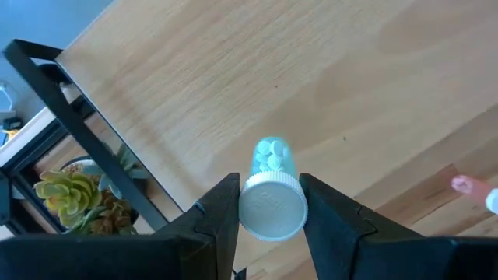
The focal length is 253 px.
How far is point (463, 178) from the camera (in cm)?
29.6
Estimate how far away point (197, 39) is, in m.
0.156
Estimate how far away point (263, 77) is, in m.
0.156
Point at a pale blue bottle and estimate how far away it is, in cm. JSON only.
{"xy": [271, 187], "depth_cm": 8.8}
